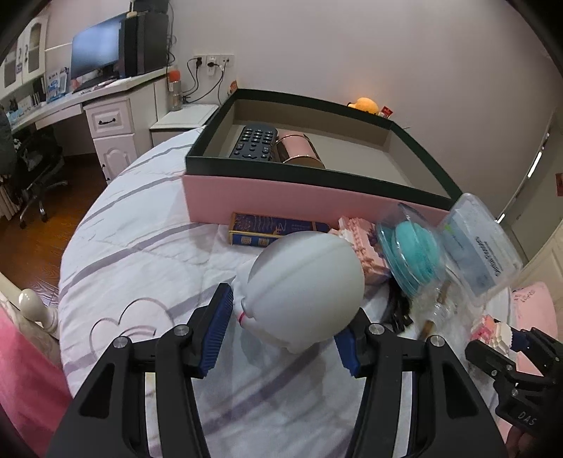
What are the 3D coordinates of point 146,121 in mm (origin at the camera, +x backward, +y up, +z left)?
(-862, 569, 671)

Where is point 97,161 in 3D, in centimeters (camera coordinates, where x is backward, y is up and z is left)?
(-135.8, 63.1, 159.7)

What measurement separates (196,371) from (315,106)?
0.37 m

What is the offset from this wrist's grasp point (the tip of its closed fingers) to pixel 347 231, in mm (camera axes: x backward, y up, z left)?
(-29, 35, -54)

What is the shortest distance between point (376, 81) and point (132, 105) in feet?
4.62

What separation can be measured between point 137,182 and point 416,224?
271 millimetres

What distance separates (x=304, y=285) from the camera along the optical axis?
0.08 m

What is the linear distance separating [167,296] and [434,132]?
1.93 meters

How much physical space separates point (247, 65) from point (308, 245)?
137.8cm

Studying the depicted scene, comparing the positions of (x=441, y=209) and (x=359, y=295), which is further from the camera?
(x=441, y=209)

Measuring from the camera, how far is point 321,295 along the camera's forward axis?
75 millimetres

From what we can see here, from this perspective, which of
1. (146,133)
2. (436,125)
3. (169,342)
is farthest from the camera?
(436,125)

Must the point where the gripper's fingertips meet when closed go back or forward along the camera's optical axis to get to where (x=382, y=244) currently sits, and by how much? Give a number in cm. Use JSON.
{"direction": "forward", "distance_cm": 2.7}

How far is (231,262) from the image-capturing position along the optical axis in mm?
152

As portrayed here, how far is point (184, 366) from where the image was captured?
0.199 feet

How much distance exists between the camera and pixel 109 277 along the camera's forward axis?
0.12 meters

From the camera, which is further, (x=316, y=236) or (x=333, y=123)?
(x=333, y=123)

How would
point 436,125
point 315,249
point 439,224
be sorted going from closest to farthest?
point 315,249 < point 439,224 < point 436,125

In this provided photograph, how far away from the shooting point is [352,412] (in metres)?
0.09

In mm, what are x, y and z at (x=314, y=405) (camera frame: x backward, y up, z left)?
(-94, -99, -21)

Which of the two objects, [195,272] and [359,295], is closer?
[359,295]

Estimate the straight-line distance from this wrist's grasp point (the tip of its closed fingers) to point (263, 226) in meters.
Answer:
0.05

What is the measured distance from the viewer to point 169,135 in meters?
0.97

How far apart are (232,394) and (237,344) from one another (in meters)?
0.03

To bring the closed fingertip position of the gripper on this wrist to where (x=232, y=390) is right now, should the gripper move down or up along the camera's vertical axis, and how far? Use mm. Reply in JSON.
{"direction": "down", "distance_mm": 53}

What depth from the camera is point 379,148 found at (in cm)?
34.7

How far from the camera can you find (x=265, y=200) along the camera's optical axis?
16.4 centimetres
